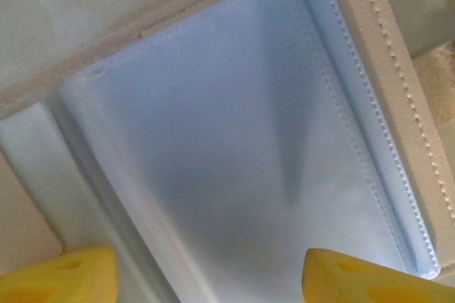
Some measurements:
Is the gripper going to be short of the tan card holder located at (398,92) even after moving 0.7 in in the direction it points? yes
In which direction and by how much should the end effector translate sideways to align with the tan card holder located at (398,92)? right by 2.1 in
How much up or down, in end-effector terms, separates the jaws' aim from the tan card holder located at (398,92)? up by 1.5 in
